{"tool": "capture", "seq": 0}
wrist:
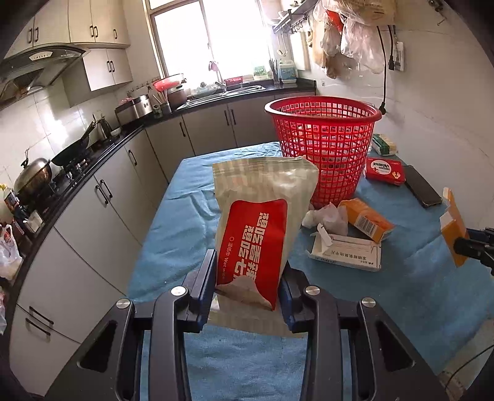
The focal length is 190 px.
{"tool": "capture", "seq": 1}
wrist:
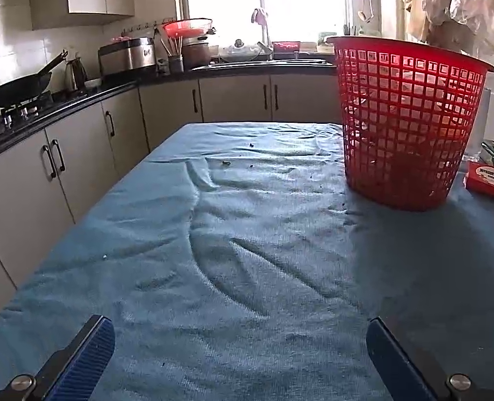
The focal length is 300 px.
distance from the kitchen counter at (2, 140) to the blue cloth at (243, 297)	92.4 cm
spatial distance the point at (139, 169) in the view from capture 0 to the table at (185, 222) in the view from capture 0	112.8 cm
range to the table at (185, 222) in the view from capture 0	37.6 cm
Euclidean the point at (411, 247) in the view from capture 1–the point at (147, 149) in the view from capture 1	163.4 cm
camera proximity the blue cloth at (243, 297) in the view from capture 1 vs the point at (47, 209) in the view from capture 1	the blue cloth at (243, 297) in the view from capture 1
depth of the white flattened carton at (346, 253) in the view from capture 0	24.4 cm
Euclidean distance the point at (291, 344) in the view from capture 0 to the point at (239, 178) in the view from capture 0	19.9 cm
